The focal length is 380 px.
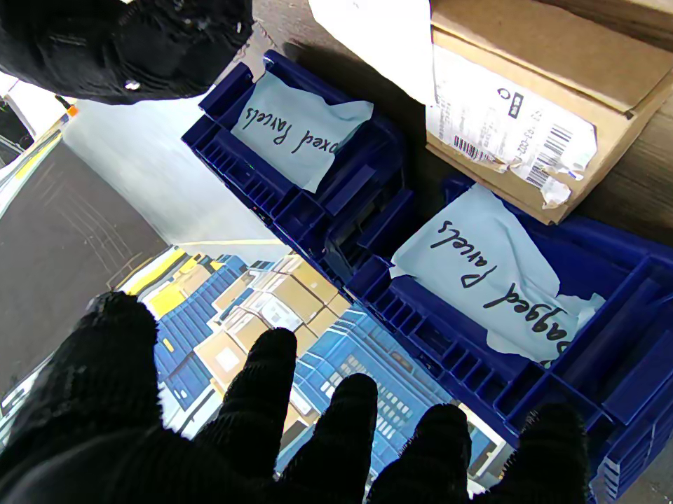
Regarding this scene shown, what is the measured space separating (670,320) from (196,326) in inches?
23.50

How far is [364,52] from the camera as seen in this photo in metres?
0.24

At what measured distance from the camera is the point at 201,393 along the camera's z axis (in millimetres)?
573

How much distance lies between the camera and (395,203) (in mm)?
340

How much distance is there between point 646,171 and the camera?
0.20m

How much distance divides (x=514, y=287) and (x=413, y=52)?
16.0cm

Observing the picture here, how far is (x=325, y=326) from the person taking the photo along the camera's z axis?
585mm

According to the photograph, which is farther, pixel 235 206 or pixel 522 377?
pixel 235 206

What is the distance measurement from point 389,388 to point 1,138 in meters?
5.38

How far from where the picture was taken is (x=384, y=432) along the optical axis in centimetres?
49.0

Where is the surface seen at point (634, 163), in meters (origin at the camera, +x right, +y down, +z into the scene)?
(0.158, -0.047, 0.207)

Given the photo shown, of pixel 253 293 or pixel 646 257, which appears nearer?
pixel 646 257

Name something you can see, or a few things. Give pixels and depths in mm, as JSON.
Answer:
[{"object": "brown labelled box", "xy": [549, 91], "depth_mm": 166}]

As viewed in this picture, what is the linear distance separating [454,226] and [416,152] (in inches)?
3.96

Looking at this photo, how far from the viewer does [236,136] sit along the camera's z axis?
38.4 centimetres

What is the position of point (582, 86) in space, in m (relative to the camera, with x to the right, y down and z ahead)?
(0.097, -0.065, 0.153)

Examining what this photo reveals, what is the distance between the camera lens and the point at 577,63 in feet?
0.52

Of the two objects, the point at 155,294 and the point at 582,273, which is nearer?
the point at 582,273
